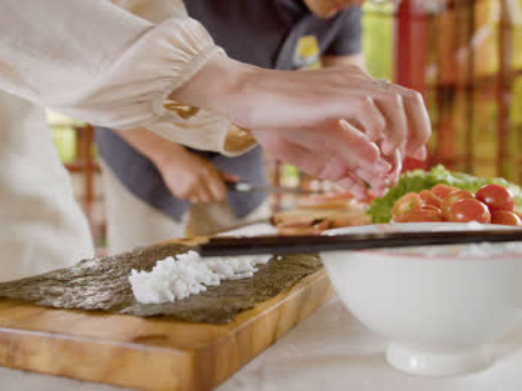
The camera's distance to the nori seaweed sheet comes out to 46.8 cm.
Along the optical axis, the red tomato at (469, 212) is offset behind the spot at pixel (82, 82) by 7.4 cm.
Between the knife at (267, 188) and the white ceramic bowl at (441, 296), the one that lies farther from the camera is the knife.
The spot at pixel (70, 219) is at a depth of 80.3 cm.
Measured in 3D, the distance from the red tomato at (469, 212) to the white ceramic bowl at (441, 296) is 18.9 cm.
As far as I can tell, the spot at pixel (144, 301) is 46.0 cm from the camera.
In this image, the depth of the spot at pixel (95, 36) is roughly 47.6 cm.
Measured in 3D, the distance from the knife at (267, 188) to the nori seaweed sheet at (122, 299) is 55.5 cm.
